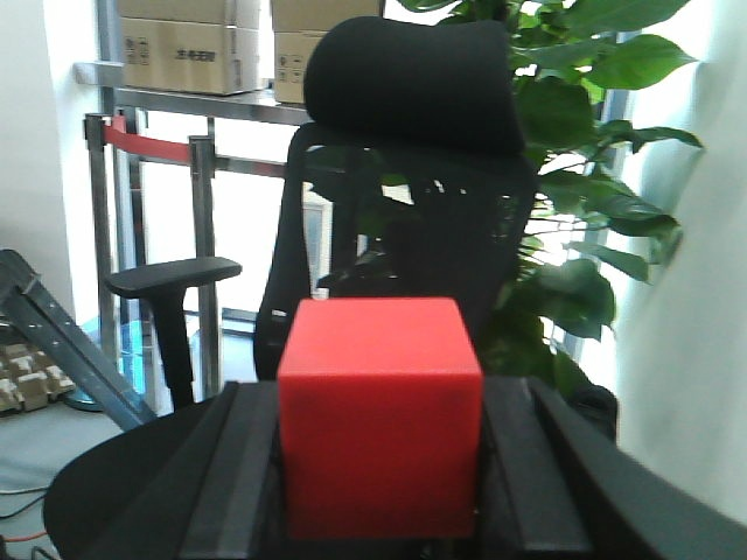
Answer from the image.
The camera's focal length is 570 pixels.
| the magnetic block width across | 3.2 cm |
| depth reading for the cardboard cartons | 135.9 cm |
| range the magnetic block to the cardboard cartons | 143.8 cm |
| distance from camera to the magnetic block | 8.8 cm |
